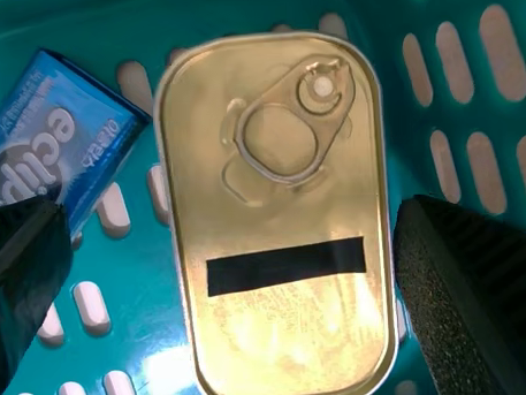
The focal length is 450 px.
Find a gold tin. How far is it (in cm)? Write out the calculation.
Location: (281, 332)
Opposite edges: (173, 238), (387, 211)
Apparent span = sqrt((387 - 173)**2 + (238 - 211)**2) = 216 px
Physical span ~ 5.7 cm
Depth = focal length * physical span / apparent span = 450 * 5.7 / 216 = 11.9 cm
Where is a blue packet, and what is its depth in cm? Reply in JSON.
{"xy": [46, 142], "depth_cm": 13.5}
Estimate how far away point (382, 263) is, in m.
0.12
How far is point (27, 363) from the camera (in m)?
0.17
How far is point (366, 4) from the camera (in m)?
0.15
